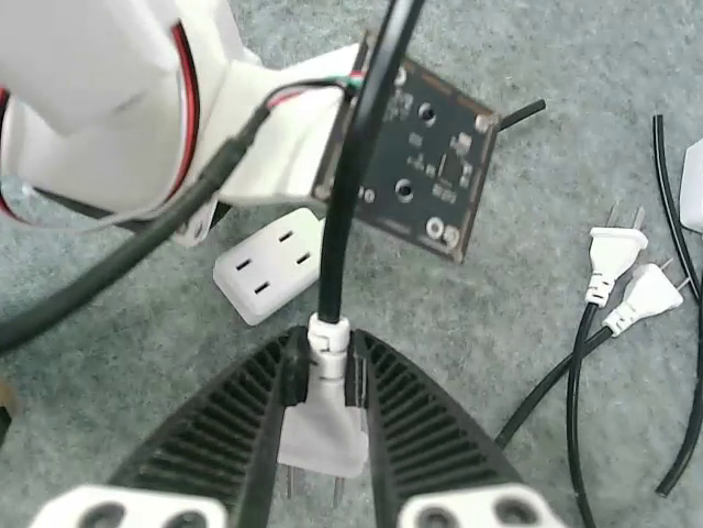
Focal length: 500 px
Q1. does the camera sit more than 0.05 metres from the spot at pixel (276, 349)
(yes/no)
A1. yes

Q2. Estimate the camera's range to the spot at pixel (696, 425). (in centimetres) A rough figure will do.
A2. 24 centimetres

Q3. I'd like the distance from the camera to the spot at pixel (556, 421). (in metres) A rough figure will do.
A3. 0.23 metres

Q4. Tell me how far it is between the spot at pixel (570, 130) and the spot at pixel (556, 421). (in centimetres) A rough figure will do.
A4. 15 centimetres

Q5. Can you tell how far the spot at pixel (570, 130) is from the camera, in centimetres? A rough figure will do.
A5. 27 centimetres

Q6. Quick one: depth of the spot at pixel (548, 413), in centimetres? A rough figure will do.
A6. 23 centimetres

